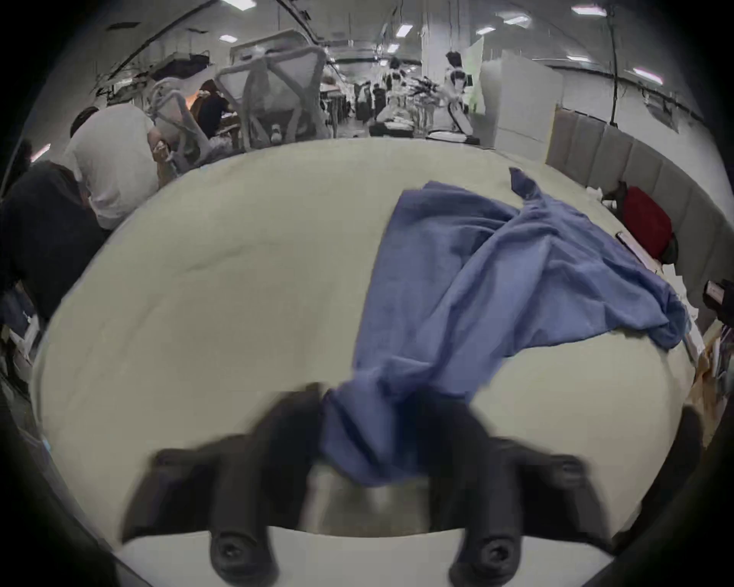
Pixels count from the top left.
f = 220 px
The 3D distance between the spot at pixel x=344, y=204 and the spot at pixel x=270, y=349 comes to 8.5 inches.
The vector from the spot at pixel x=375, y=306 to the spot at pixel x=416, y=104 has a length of 154.0 inches.
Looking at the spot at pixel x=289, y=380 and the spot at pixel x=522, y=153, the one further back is the spot at pixel x=522, y=153.
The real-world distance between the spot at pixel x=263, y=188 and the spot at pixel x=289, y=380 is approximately 14.7 inches.
